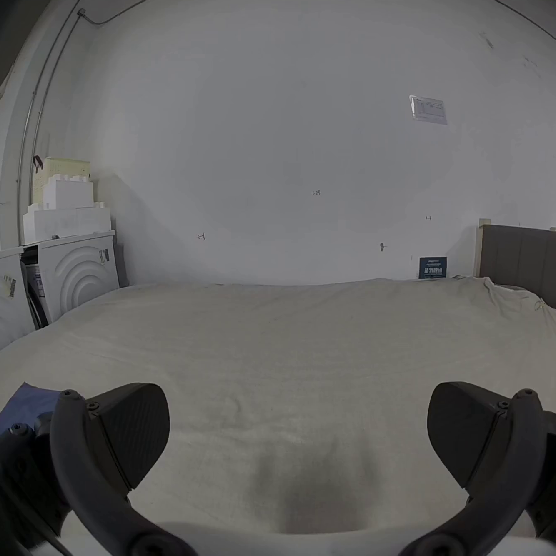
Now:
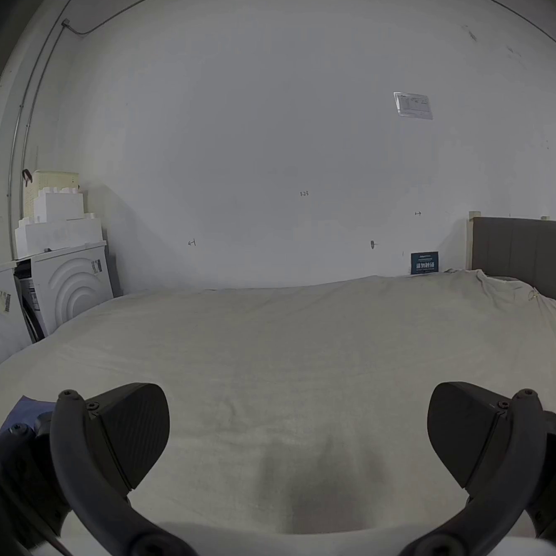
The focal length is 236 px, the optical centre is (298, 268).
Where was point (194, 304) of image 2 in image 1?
[201, 298]
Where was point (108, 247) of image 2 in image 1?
[117, 237]
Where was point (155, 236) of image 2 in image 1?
[164, 229]
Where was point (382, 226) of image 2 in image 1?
[392, 229]
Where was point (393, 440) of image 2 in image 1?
[398, 442]
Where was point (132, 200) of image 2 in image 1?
[142, 191]
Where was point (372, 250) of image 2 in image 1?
[381, 252]
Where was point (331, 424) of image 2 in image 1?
[337, 424]
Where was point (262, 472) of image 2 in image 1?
[267, 470]
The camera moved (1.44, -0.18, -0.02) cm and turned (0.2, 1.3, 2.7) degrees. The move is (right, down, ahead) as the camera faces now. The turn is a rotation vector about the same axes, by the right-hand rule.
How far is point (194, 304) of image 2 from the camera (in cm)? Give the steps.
In image 1: (201, 298)
Lens distortion: too large to triangulate
Depth: about 93.8 cm
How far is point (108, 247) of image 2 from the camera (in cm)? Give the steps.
In image 1: (117, 237)
Lens distortion: too large to triangulate
Depth: about 126.2 cm
